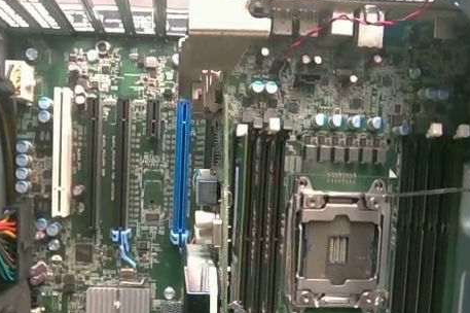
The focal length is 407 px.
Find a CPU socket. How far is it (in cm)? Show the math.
Location: (341, 247)
Edges: (334, 308), (338, 192)
Size in pixels = √((338 − 334)² + (308 − 192)²) = 116 px
Physical size ≈ 8.4 cm
Distance = focal length × physical size / size in pixels = 407 × 8.4 / 116 = 29.5 cm
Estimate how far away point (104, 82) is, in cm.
28.0
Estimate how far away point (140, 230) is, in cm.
28.7
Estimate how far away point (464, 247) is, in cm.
29.2
